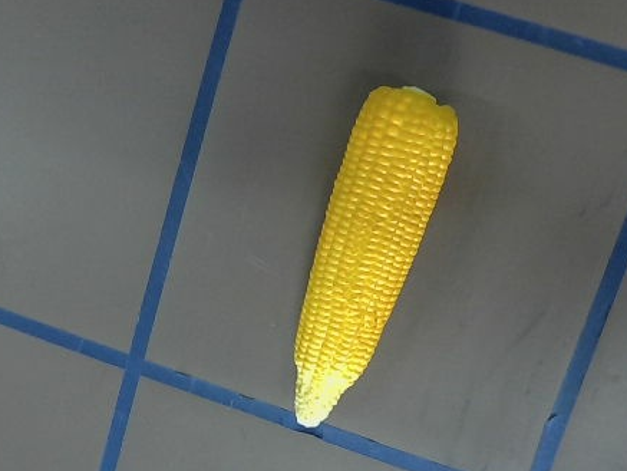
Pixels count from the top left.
sensor-to-point (439, 266) distance - 35.8 centimetres
distance camera to point (238, 408) - 38.3 centimetres
camera range to point (22, 322) - 40.0 centimetres
depth to point (3, 441) - 40.9 centimetres
point (105, 38) distance from viewpoint - 37.8 centimetres
